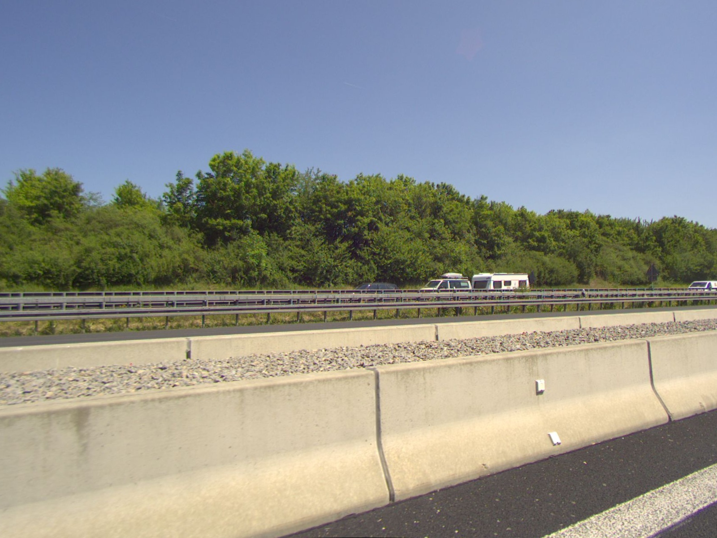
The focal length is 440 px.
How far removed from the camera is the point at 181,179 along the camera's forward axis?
4402 cm

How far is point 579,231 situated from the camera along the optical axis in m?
69.2

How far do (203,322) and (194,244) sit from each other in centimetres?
2458

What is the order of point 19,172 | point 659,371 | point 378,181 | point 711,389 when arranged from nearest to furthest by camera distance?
point 659,371, point 711,389, point 19,172, point 378,181

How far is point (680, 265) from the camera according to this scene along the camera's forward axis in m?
77.1

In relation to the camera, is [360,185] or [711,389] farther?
[360,185]

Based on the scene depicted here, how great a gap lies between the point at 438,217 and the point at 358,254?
423 inches

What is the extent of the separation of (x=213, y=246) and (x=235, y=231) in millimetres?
2864

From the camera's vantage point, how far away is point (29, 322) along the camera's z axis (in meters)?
14.8

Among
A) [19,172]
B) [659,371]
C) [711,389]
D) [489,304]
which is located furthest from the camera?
[19,172]

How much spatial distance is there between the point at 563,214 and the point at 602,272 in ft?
35.5

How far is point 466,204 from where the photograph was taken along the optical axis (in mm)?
67390

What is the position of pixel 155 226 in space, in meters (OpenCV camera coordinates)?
(-18.39, -3.69, 40.35)

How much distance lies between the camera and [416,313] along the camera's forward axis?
22607mm

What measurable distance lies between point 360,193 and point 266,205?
9.82 metres

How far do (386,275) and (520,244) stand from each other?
24012mm

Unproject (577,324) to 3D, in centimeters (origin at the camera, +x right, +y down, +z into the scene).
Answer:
(399, 97, 797)

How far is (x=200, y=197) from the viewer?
4554 cm

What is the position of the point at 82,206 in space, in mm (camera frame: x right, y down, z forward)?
(-25562, -5518, 41222)

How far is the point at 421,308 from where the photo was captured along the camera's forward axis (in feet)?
81.6

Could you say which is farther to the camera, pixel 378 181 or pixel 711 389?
pixel 378 181

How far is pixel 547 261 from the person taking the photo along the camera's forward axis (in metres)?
59.5
